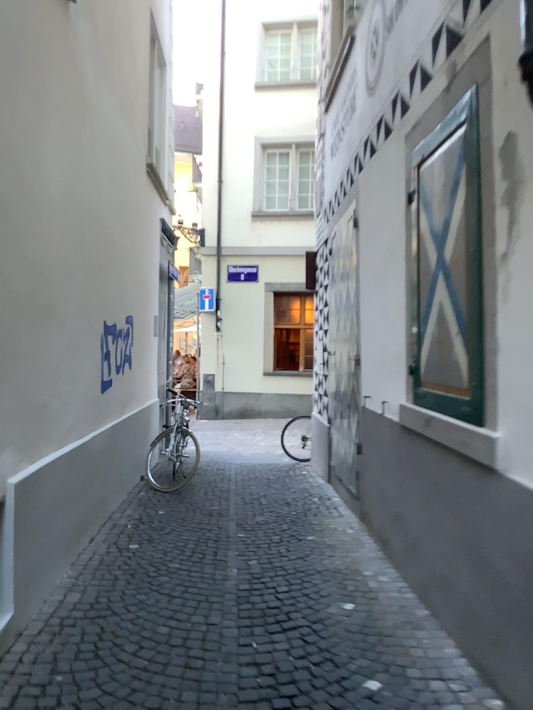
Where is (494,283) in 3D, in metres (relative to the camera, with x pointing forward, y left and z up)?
(2.43, -0.95, 0.27)

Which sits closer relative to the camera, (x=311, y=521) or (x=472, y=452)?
(x=472, y=452)

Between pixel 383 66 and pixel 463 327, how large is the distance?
7.45 ft

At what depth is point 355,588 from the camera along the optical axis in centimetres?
348

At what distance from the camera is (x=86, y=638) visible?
9.06 ft

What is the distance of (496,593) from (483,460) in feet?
1.74

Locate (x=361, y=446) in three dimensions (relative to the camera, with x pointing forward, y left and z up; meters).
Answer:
(4.89, -0.79, -0.83)

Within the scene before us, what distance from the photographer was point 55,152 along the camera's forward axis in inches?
131

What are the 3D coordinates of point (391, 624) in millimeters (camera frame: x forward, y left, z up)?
(2992, -641, -1409)

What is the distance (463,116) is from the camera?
268cm

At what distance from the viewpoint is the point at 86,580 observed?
3.44 m

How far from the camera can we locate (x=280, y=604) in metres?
3.25

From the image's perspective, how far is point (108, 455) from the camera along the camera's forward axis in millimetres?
4777

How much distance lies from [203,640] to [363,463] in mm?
2304

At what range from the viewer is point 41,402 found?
10.3ft

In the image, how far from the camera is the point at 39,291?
121 inches

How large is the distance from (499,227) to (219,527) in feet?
10.7

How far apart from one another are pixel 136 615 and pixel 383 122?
344 centimetres

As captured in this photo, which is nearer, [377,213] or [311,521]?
[377,213]

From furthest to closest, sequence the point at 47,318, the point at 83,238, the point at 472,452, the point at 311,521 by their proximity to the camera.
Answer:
the point at 311,521
the point at 83,238
the point at 47,318
the point at 472,452

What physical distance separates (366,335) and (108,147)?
8.46 feet

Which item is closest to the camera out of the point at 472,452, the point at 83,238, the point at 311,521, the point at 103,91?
the point at 472,452

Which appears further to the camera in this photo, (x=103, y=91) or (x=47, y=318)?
(x=103, y=91)
